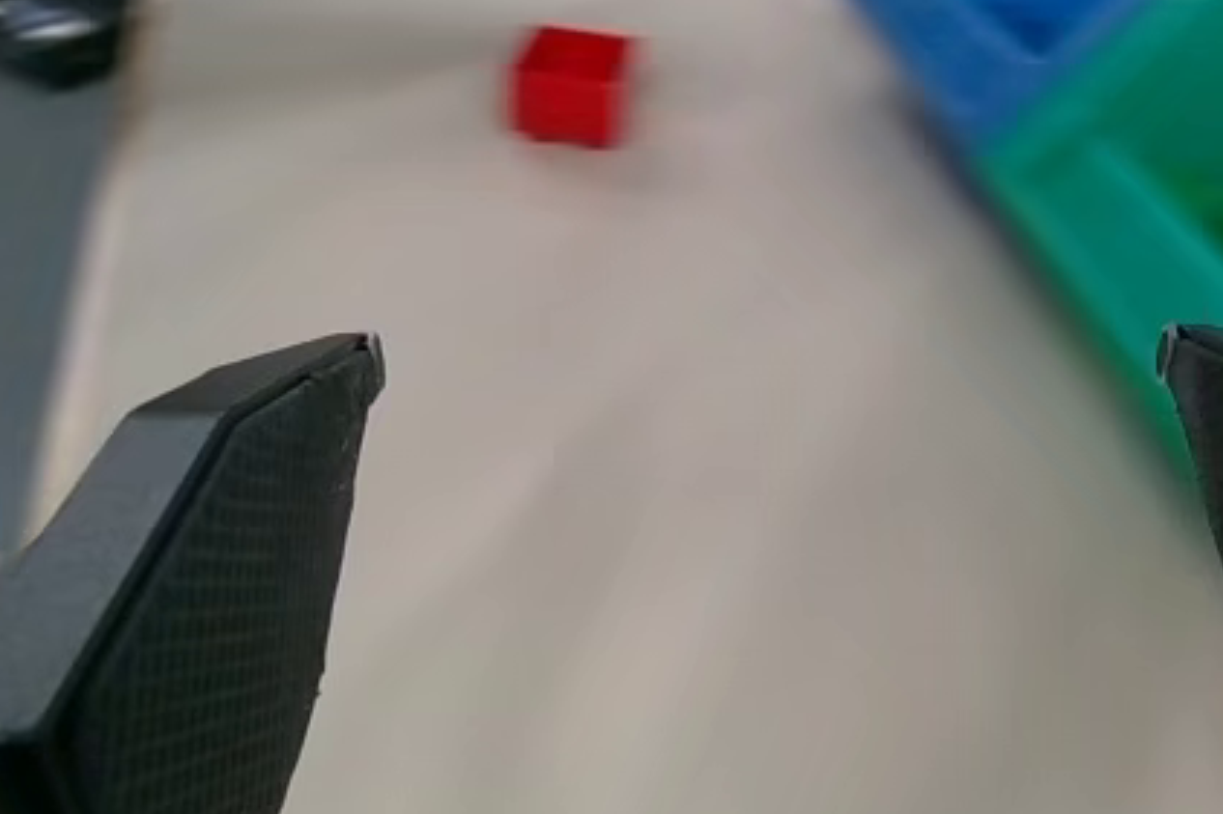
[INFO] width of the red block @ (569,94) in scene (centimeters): 3
